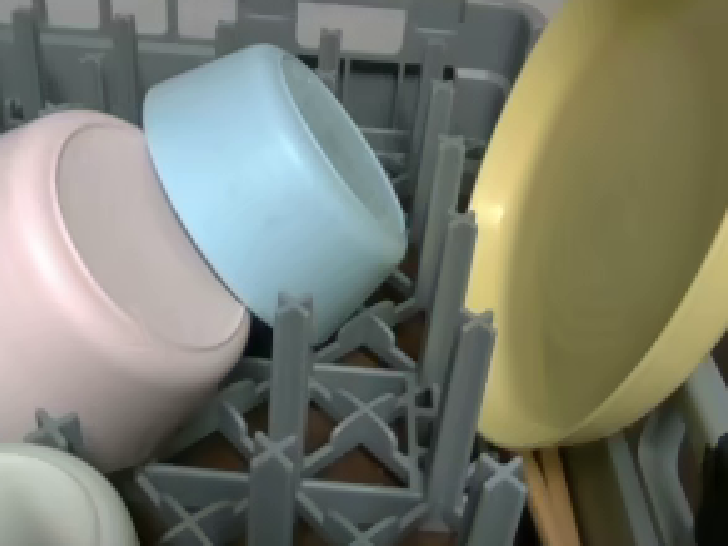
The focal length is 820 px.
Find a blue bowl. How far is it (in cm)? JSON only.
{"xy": [276, 181], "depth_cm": 26.6}
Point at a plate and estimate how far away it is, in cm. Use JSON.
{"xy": [636, 171], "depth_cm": 27.3}
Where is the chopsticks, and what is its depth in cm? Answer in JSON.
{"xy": [561, 544], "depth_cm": 24.4}
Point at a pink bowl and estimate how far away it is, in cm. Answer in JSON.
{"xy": [61, 284], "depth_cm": 22.4}
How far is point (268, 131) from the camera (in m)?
0.271
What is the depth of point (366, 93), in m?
0.479
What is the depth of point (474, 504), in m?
0.190
